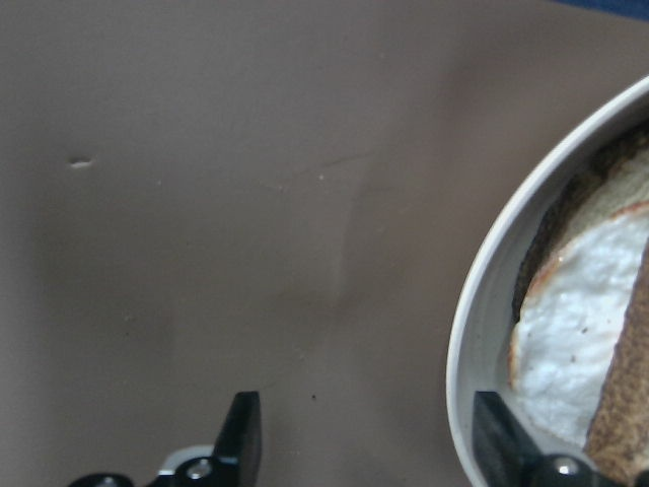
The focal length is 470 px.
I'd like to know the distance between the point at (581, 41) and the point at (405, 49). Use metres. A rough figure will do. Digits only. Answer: 0.06
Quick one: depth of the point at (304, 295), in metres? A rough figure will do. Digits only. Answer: 0.17
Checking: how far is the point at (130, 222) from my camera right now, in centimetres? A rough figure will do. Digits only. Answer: 16
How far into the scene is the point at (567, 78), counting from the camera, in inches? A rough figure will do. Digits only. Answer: 6
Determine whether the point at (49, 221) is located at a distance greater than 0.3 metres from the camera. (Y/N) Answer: N
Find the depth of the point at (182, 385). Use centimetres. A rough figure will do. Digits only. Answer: 18
